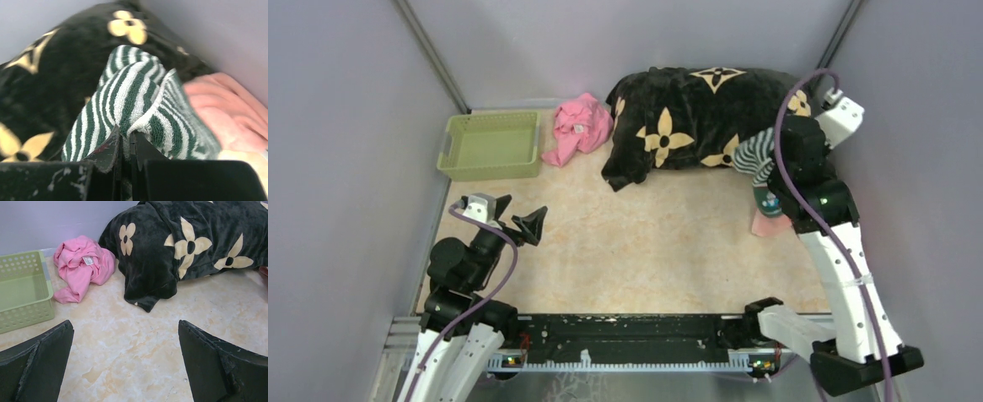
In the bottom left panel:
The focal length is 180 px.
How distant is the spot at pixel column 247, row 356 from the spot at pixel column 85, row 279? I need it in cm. 48.0 centimetres
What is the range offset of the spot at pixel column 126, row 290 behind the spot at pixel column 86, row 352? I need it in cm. 12.0 centimetres behind.
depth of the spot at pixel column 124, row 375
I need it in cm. The spot at pixel column 124, row 375 sits about 38.5 centimetres away.
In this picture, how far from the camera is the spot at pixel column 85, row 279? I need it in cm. The camera is 51.2 centimetres from the spot at pixel column 85, row 279.
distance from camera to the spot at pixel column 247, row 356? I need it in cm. About 7.8 centimetres from the camera.
